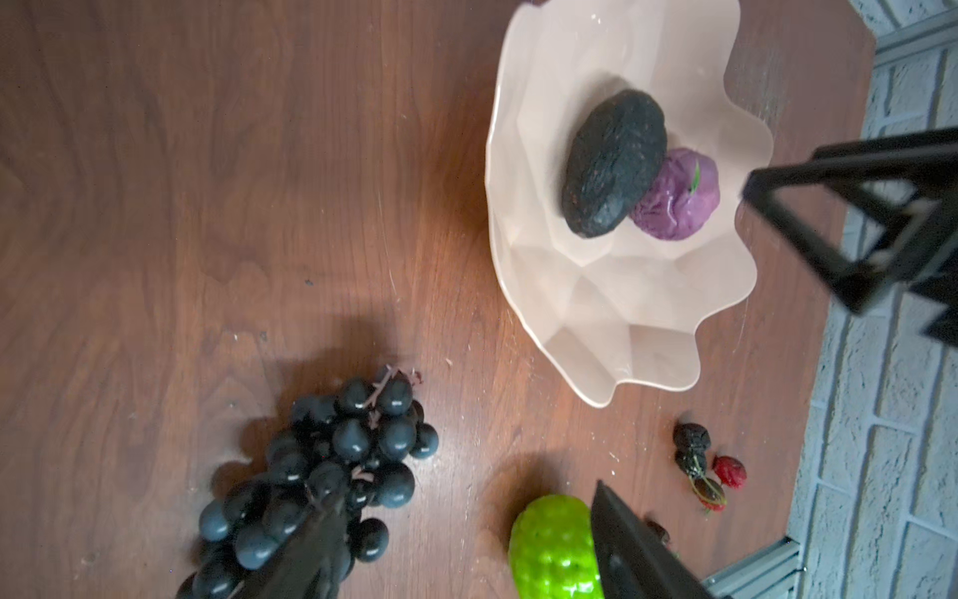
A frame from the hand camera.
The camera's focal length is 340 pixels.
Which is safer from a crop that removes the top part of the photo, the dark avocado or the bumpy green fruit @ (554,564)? The bumpy green fruit.
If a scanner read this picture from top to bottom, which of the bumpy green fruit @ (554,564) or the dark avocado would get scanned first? The dark avocado.
